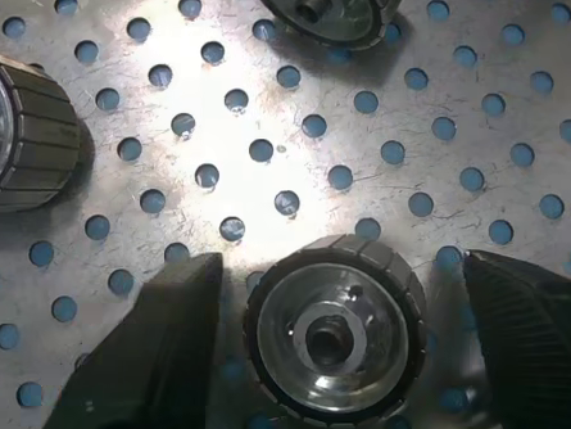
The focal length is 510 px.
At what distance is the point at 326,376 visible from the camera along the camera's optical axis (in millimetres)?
95

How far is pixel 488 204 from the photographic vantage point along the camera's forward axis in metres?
0.119

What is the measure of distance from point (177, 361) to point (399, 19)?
99 mm

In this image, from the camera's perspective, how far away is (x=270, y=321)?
9.6cm

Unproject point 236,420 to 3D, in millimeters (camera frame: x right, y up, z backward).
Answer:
(-11, -46, -111)

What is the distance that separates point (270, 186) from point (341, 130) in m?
0.022

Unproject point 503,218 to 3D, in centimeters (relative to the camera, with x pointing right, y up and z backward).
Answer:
(5.1, -0.1, -11.8)

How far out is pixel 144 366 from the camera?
6.6 centimetres

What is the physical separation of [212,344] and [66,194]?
53mm

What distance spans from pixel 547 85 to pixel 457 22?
2.7 cm

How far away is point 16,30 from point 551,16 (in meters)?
0.137

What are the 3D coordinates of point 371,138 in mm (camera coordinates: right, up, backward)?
(21, 18, -122)

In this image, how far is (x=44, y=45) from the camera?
0.126 metres

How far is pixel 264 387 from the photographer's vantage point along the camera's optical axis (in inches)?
3.77

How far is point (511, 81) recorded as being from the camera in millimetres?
124

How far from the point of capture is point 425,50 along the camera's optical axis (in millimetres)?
125

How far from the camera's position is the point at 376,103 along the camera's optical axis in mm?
124

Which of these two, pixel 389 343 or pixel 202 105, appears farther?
pixel 202 105

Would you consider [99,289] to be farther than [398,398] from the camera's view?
Yes

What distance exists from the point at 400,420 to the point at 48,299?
8.5 cm

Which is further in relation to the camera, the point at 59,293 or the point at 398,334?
the point at 59,293
